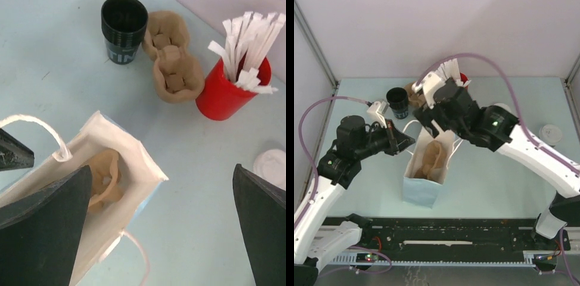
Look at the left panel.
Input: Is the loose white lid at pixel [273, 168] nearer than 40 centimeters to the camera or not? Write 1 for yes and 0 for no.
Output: 0
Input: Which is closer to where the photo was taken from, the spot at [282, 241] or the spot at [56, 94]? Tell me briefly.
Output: The spot at [282, 241] sits closer.
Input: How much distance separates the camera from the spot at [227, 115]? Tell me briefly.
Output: I'd say 58.0 centimeters.
